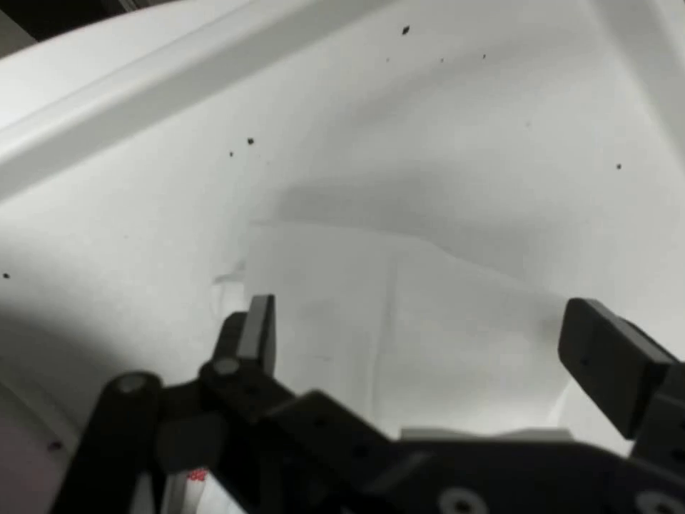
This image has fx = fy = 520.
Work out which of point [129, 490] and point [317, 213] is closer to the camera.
point [129, 490]
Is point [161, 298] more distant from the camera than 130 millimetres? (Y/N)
Y
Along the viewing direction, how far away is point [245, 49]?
232 millimetres
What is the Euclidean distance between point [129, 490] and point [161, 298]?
166 millimetres
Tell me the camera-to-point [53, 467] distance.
227 millimetres
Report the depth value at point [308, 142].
242 millimetres
